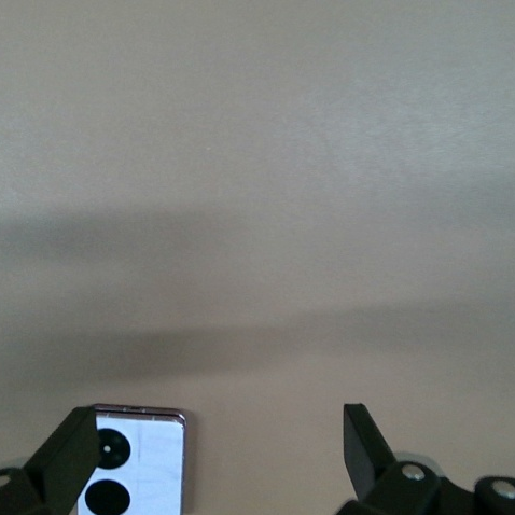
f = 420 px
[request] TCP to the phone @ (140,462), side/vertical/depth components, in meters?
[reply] left: 0.062, down: 0.091, forward: 0.109
